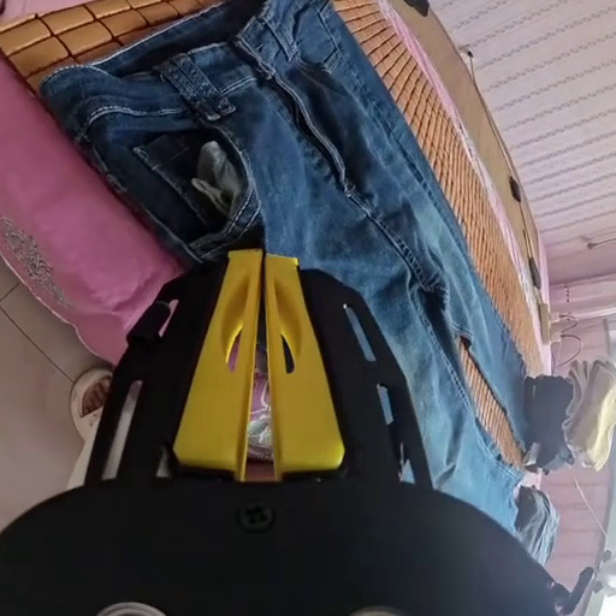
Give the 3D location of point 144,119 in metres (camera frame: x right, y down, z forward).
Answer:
(-0.105, -0.119, 0.178)

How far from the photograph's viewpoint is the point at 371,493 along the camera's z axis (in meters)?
0.056

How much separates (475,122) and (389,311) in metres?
1.263

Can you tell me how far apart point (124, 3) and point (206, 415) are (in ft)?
1.066

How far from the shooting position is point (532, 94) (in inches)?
57.25

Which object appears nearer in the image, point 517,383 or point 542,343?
point 517,383

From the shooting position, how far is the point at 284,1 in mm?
272

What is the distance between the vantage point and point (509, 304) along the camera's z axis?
94.3 centimetres

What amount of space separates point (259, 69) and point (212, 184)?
0.137 m

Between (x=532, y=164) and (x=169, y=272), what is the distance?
235.0 centimetres

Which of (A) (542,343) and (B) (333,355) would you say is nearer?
(B) (333,355)

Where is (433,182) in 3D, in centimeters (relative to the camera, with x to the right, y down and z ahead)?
(21.5, -20.2, 51.9)

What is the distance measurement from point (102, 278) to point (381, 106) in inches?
17.35

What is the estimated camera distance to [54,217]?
0.576 feet

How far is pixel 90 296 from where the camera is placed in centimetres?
21.1

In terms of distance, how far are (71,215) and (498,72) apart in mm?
2171

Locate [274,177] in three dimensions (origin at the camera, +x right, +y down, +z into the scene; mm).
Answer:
(-25, -100, 246)

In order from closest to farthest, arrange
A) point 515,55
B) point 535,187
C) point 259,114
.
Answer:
1. point 259,114
2. point 515,55
3. point 535,187

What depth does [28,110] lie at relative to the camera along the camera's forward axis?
0.464ft

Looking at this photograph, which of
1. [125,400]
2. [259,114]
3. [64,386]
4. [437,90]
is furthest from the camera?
[437,90]

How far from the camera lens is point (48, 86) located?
0.135 meters

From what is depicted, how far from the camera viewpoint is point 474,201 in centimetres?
82.0

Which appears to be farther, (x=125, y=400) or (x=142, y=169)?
(x=142, y=169)
